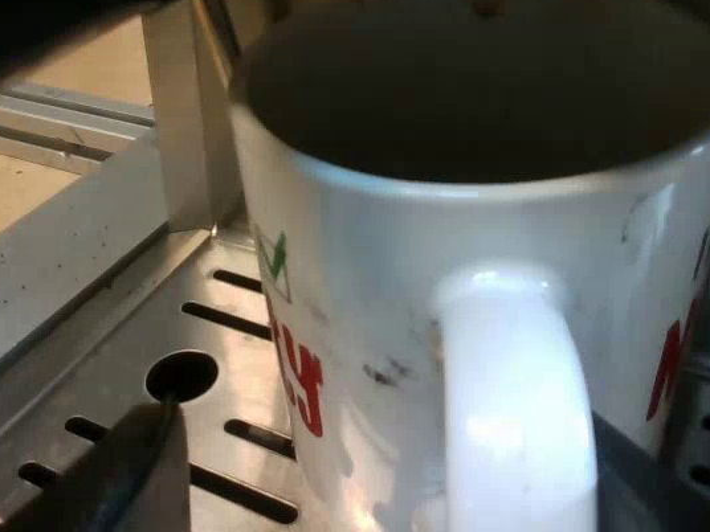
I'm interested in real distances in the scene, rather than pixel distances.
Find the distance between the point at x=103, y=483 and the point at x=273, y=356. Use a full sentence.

The vector from the point at x=103, y=483 to the point at x=273, y=356 has a length of 11.1 centimetres.

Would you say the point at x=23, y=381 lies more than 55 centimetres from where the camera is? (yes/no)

no

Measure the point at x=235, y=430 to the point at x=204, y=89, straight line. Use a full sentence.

The point at x=204, y=89 lies at a distance from the point at x=235, y=430 of about 9.5 centimetres.

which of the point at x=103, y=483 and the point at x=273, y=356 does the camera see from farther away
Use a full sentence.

Of the point at x=103, y=483 and the point at x=273, y=356, the camera is farther from the point at x=273, y=356.

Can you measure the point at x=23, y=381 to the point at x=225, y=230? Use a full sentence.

As the crow flies, the point at x=23, y=381 to the point at x=225, y=230 is 8.0 centimetres.

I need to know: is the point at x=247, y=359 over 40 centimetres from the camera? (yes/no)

no

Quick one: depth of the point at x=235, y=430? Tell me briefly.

The camera depth at the point at x=235, y=430 is 20.3 centimetres.

